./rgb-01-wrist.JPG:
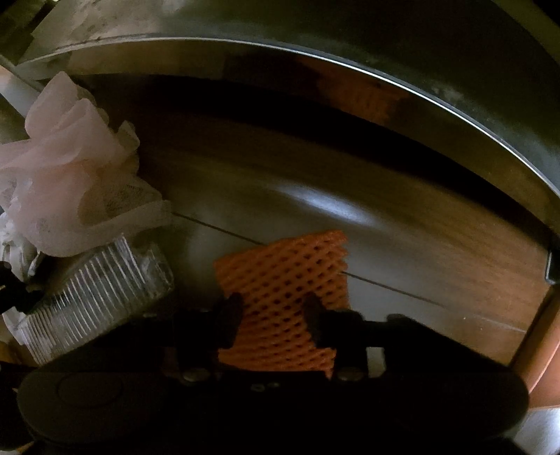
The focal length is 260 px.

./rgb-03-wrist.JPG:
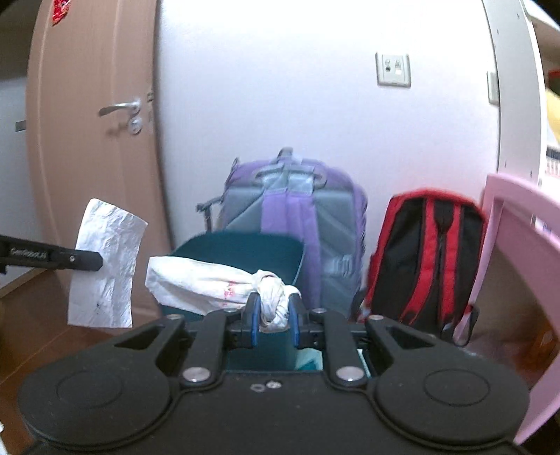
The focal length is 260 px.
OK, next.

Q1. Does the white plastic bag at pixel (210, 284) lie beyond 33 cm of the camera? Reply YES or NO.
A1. NO

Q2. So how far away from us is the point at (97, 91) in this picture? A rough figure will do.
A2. Somewhere near 61 cm.

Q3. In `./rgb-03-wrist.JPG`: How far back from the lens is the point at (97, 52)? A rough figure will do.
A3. It's roughly 55 cm from the lens.

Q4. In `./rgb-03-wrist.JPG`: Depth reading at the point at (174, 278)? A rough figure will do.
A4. It's roughly 16 cm from the lens.

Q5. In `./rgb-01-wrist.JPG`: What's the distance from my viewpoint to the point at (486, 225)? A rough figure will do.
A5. Around 16 cm.

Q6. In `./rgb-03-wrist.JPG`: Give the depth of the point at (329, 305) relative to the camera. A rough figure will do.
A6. 57 cm or so.

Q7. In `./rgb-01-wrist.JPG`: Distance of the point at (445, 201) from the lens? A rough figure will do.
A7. Estimated at 16 cm.

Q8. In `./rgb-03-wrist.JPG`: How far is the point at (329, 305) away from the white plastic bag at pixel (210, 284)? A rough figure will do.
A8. 47 cm or so.

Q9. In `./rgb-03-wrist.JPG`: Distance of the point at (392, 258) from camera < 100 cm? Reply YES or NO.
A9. YES

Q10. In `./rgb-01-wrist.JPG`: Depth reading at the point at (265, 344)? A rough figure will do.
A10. Estimated at 16 cm.

